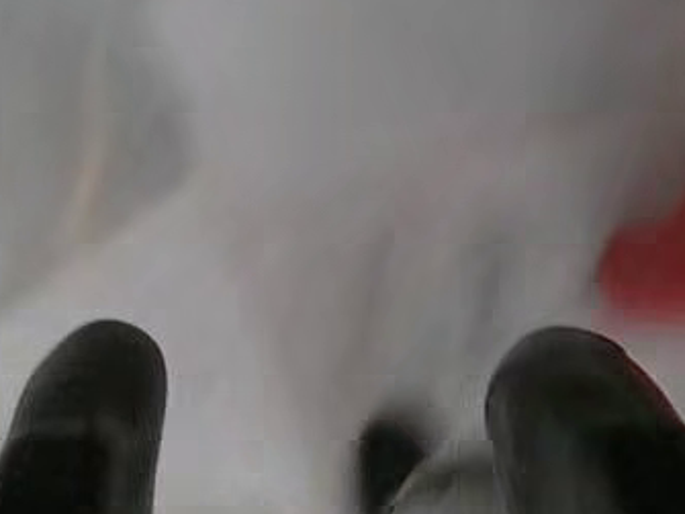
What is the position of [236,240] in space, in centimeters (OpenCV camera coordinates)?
(-8.1, -1.2, 61.6)

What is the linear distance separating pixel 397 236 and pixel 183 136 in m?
0.174

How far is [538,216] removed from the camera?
62.0 centimetres

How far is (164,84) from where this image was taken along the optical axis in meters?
0.614

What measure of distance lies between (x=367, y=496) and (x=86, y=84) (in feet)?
1.218

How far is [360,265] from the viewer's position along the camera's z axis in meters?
0.617

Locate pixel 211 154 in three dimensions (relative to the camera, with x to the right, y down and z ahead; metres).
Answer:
(-0.098, -0.075, 0.615)

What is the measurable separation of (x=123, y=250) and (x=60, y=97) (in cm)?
12.3

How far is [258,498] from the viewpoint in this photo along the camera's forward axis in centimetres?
61.7

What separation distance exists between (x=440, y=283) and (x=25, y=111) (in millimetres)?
335

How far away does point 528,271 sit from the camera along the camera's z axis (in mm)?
619

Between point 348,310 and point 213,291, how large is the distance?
0.334 feet

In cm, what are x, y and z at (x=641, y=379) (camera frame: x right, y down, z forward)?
(3.4, 1.4, 9.7)

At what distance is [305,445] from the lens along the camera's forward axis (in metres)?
0.617

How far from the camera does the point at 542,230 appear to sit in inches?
24.39

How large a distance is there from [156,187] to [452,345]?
0.817 ft

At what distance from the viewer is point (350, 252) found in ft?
2.025

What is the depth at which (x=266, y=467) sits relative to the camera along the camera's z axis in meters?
0.617
